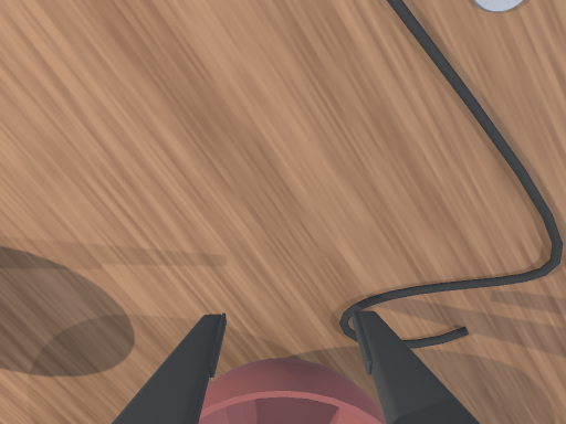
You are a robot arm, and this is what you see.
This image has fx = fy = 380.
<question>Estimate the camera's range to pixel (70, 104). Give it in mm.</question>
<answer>About 158 millimetres</answer>
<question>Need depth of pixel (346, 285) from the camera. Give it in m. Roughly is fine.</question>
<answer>About 0.18 metres</answer>
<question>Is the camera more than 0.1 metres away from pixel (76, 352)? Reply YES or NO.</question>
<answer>YES</answer>
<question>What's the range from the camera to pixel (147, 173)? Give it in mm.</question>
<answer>About 167 millimetres</answer>
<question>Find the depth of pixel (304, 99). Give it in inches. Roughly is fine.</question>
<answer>About 6 inches</answer>
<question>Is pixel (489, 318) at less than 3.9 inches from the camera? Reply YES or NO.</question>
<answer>NO</answer>
